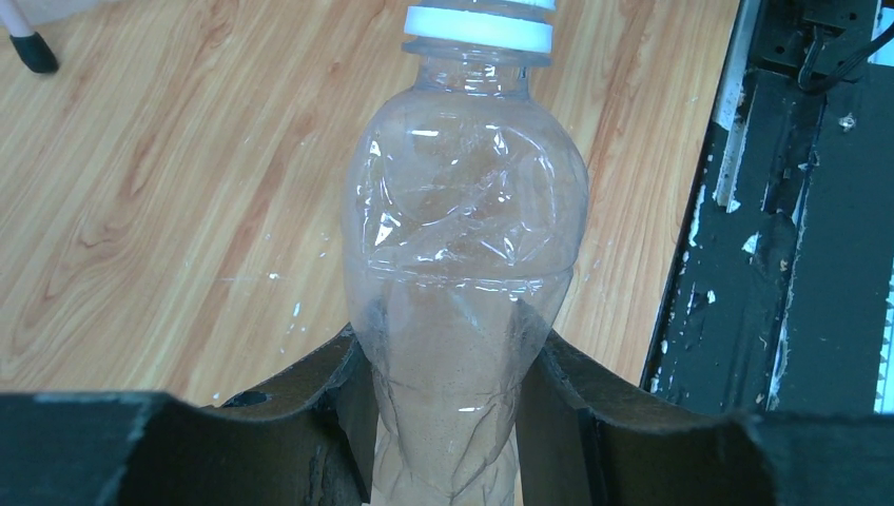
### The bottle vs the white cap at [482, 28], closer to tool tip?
The bottle is closer.

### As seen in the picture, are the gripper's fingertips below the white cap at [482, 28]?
Yes.

